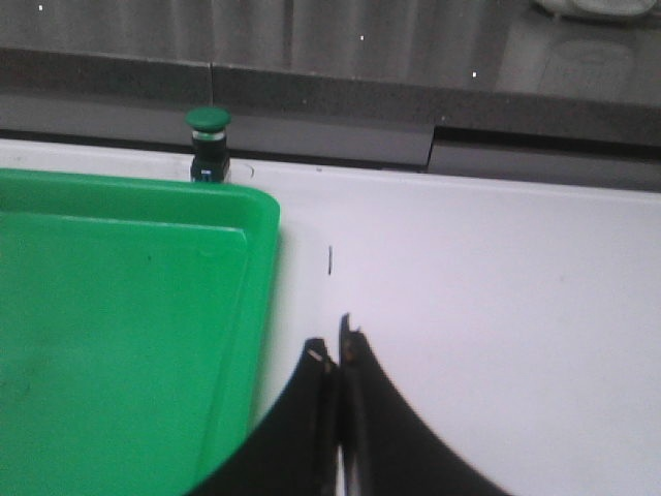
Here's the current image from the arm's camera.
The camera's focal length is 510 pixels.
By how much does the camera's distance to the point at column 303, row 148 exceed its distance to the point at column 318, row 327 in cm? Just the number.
20.3
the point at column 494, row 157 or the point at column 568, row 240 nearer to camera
point at column 568, row 240
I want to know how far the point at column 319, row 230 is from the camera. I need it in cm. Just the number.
43.7
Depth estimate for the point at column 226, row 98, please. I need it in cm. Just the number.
49.7
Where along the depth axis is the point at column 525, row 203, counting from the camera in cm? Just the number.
50.7
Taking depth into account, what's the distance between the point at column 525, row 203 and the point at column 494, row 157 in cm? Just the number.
6.3
